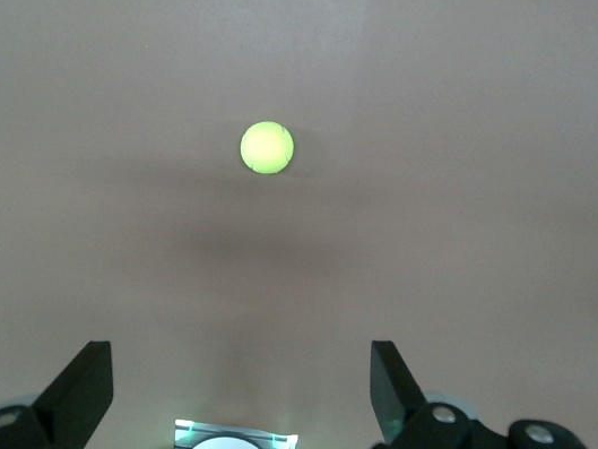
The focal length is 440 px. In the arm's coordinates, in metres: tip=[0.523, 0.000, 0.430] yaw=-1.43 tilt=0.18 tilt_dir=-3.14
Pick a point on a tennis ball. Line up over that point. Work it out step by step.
Tennis ball: at (268, 146)
Where the gripper would land: (268, 152)
Error right in the picture ≈ -0.001 m
Error up in the picture ≈ 0.008 m
Picture right, in the arm's axes = (cos(yaw), sin(yaw)) = (cos(-1.43), sin(-1.43)) = (0.140, -0.990)
Picture up, in the arm's axes = (-sin(yaw), cos(yaw)) = (0.990, 0.140)
Move = error right * picture right + error up * picture up = -0.001 * (0.140, -0.990) + 0.008 * (0.990, 0.140) = (0.008, 0.002) m
Target = tip + move = (0.523, 0.000) + (0.008, 0.002) = (0.531, 0.002) m
Length of the move = sqrt(0.008^2 + 0.002^2) = 0.008 m
Lined up to begin with (within 0.02 m)? 0.008 < 0.02, so yes
